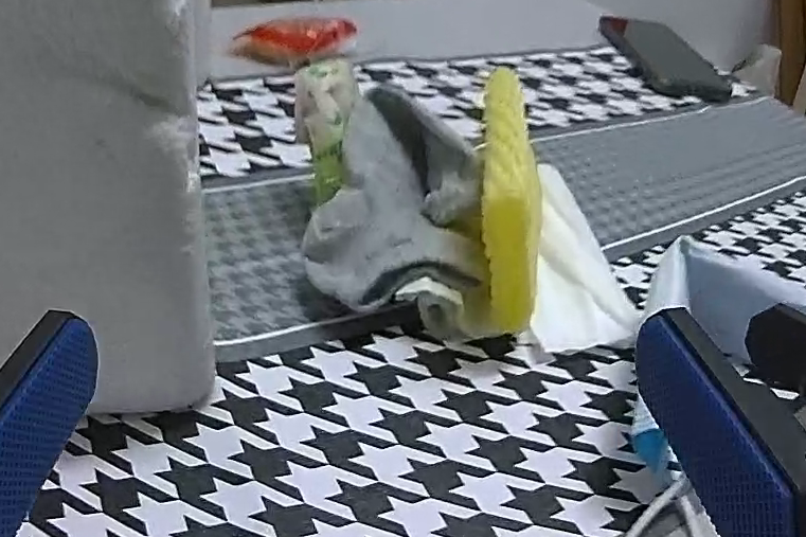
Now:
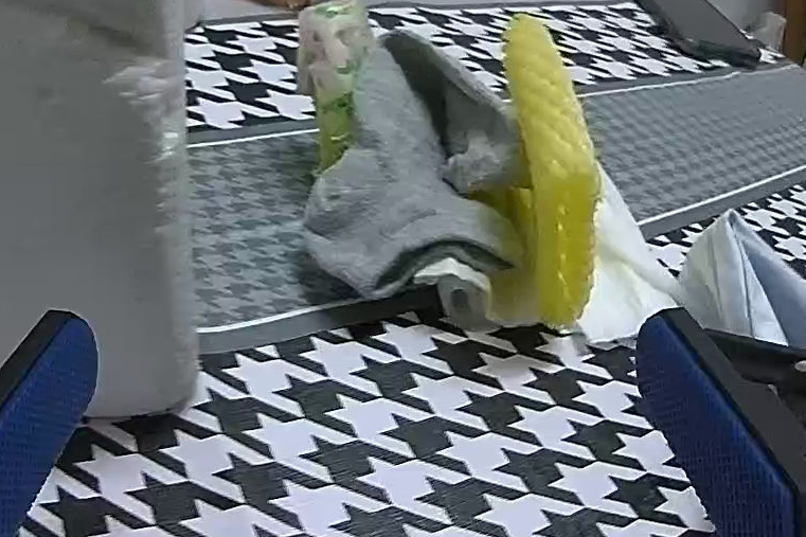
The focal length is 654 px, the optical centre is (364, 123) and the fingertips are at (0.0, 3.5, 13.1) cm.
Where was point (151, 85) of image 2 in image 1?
[178, 136]
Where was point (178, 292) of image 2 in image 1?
[199, 306]
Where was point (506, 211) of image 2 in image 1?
[476, 237]
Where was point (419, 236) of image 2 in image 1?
[398, 259]
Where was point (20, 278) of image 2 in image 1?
[73, 291]
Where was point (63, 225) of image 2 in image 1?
[109, 246]
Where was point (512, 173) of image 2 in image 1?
[477, 204]
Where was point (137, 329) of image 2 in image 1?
[165, 339]
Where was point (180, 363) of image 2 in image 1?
[200, 367]
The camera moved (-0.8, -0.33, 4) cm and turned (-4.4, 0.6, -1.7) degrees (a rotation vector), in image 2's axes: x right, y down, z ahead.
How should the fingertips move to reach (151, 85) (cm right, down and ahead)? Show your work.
Same point in image 1: (178, 136)
Lens distortion: small
Without the rotation = (178, 136) rotated by (4.4, -0.6, 1.7) degrees = (171, 80)
Shift in x = 171 − 151 = 20 px
Pixels from centre = 171 − 364 = -193 px
Depth = (focal length × move right − pixels from centre × move ahead) / shift = (654 × (-0.8) − (-193) × 4) / 20 = (-523.2 − (-772)) / 20 = 248.8 / 20 = 12.4 cm
Right of the camera ≈ -4.2 cm
Down from the camera ≈ -0.8 cm
Offset = (right, down, depth) − fingertips = (-4.2, -0.8, 12.4) − (0.0, 3.5, 13.1) = (-4.2, -4.3, -0.7) cm
Between the fingers? no
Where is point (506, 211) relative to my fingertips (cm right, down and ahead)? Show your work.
Same point in image 1: (476, 237)
Lens distortion: small
Without the rotation = (476, 237) rotated by (4.4, -0.6, 1.7) degrees = (465, 189)
Shift in x = 465 − 506 = -41 px
Pixels from centre = 465 − 364 = 101 px
Depth = (focal length × move right − pixels from centre × move ahead) / shift = (654 × (-0.8) − 101 × 4) / (-41) = (-523.2 − 404) / (-41) = -927.2 / (-41) = 22.6 cm
Right of the camera = (x − centre x) × depth / focal length = (506 − 364) × 22.6 / 654 = 4.9 cm
Down from the camera = (y − centre y) × depth / focal length = (211 − 123) × 22.6 / 654 = 3.0 cm
Offset = (right, down, depth) − fingertips = (4.9, 3.0, 22.6) − (0.0, 3.5, 13.1) = (4.9, -0.5, 9.5) cm
Between the fingers? no
